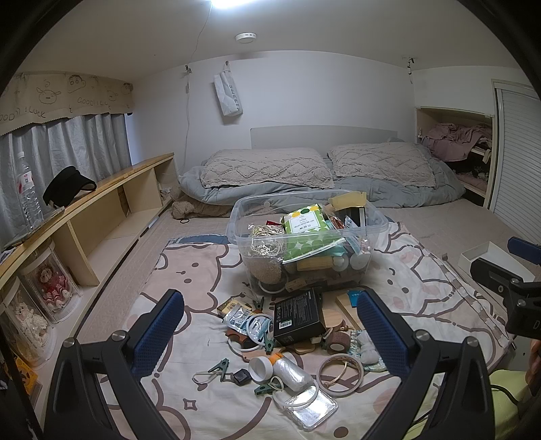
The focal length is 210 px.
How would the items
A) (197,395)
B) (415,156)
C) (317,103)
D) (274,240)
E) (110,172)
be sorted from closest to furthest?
(197,395)
(274,240)
(110,172)
(415,156)
(317,103)

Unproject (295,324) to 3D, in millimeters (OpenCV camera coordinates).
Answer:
(52, 180, 378)

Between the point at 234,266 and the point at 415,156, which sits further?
the point at 415,156

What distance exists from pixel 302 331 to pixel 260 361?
0.324 ft

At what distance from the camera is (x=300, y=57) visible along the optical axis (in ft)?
3.40

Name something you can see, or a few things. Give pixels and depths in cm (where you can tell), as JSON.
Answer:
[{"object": "wooden shelf", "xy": [112, 203], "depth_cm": 92.7}, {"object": "cartoon-print sheet", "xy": [189, 267], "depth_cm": 65.9}, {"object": "tape ring", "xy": [340, 374]}, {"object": "white-capped bottle", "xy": [281, 369], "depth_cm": 30.8}, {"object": "black box", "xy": [298, 313], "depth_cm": 39.8}, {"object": "grey duvet", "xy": [271, 190]}]

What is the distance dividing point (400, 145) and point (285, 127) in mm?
808

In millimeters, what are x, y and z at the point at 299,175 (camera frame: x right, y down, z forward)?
(153, -280, 1004)

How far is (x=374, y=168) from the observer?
1.03 m

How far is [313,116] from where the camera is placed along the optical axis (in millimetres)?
1256

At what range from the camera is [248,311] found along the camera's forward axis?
45.7cm

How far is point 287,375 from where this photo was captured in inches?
11.64

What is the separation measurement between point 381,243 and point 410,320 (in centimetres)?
35.2

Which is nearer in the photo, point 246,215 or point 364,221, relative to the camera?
point 364,221

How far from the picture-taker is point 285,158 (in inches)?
42.17

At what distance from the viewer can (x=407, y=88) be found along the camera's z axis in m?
1.12

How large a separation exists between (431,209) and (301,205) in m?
0.85

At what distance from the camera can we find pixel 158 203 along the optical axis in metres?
1.10
